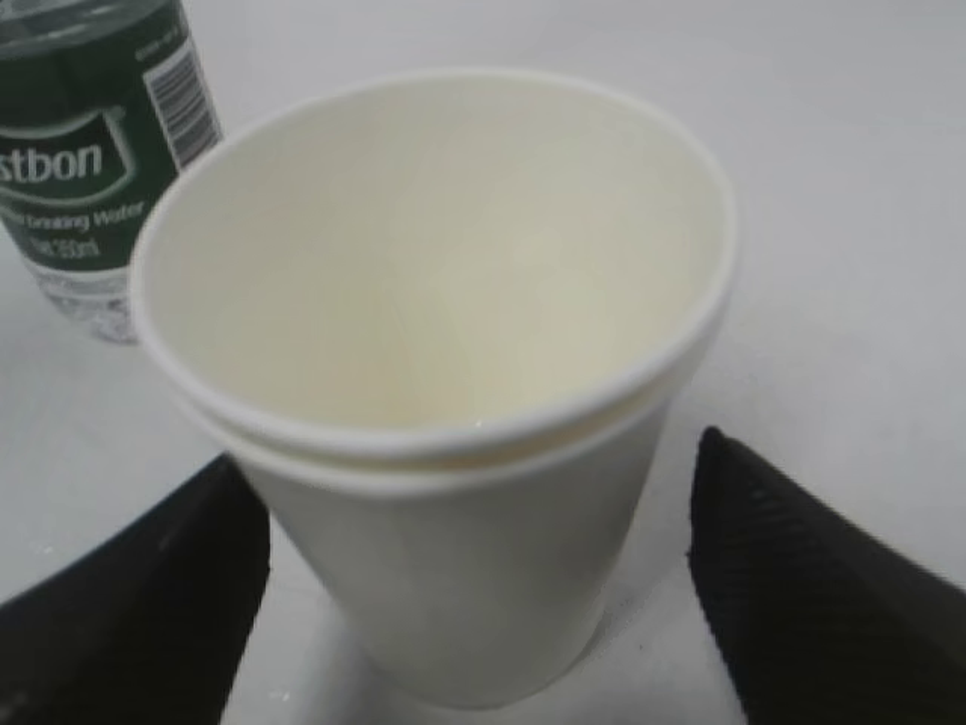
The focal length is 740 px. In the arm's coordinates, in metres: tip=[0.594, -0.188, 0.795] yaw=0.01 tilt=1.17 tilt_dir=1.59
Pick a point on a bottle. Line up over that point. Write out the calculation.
Bottle: at (98, 151)
Going straight down, the gripper lands at: (479, 587)
Gap right in the image ≈ -0.083 m
Gap up in the image ≈ 0.081 m
Image right, in the arm's axes = (cos(yaw), sin(yaw)) = (cos(0.01), sin(0.01)) = (1.000, 0.010)
Image up, in the arm's axes = (-sin(yaw), cos(yaw)) = (-0.010, 1.000)
Move = gap right * image right + gap up * image up = -0.083 * (1.000, 0.010) + 0.081 * (-0.010, 1.000) = (-0.084, 0.080) m
New position = tip + move = (0.594, -0.188) + (-0.084, 0.080) = (0.510, -0.108) m
Distance to move = sqrt((-0.084)^2 + 0.080^2) = 0.116 m
Already lined up (within 0.02 m)? 0.116 >= 0.02, so no
